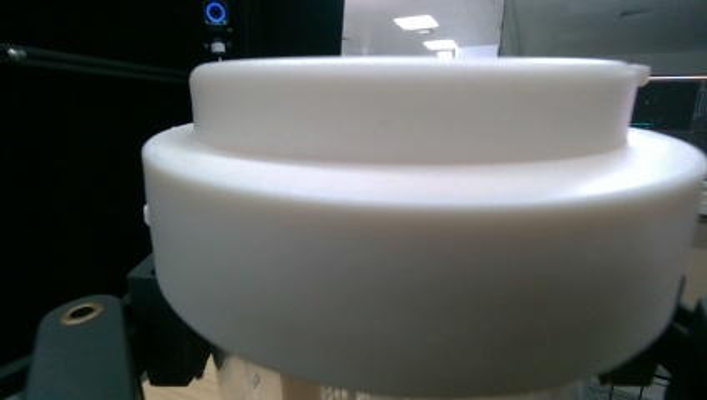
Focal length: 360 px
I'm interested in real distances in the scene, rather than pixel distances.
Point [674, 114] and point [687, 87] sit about 109 millimetres from each other.
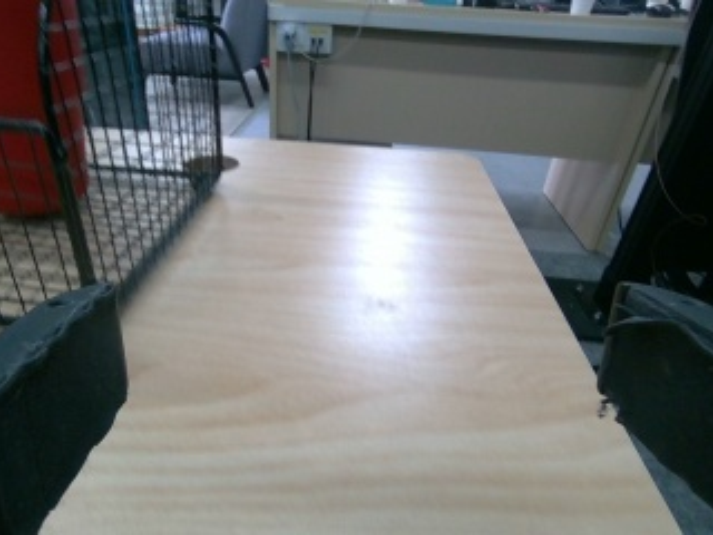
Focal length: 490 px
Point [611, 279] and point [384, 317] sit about 1352 millimetres from each other.
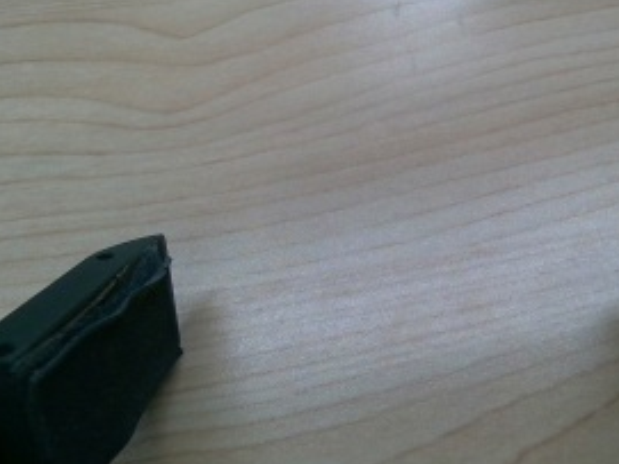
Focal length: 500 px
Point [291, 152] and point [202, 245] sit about 30 millimetres from each other.
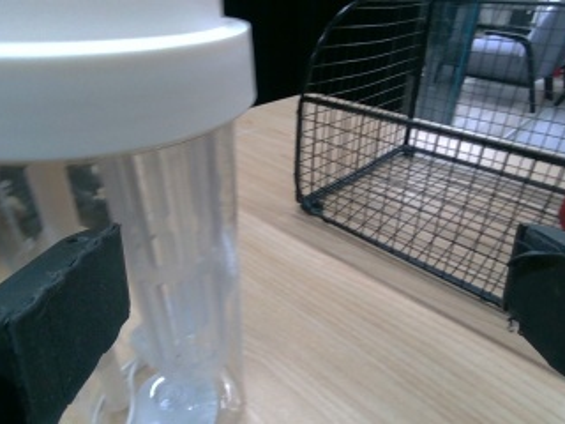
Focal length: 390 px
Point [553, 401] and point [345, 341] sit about 104 millimetres from each other.
